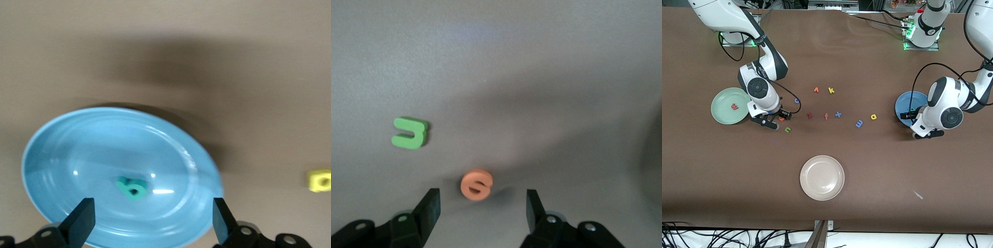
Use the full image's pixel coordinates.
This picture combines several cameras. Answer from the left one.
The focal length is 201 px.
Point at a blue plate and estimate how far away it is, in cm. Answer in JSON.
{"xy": [77, 150], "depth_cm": 20.1}
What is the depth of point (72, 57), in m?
0.161
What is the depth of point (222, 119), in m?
0.181
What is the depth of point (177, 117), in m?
0.183
